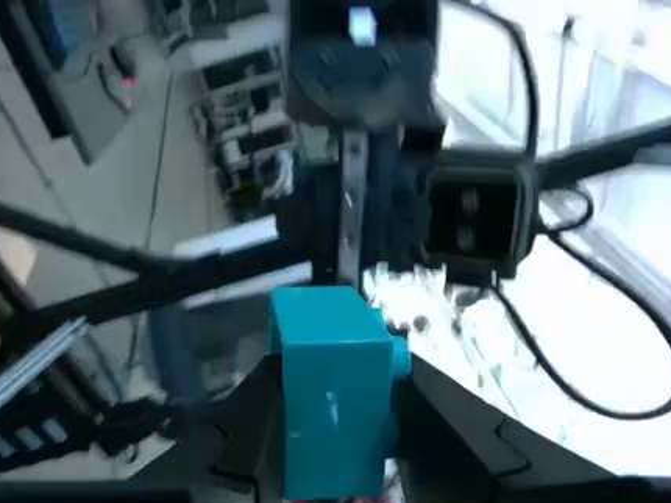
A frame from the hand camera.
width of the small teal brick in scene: 20 millimeters
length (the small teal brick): 44 millimeters
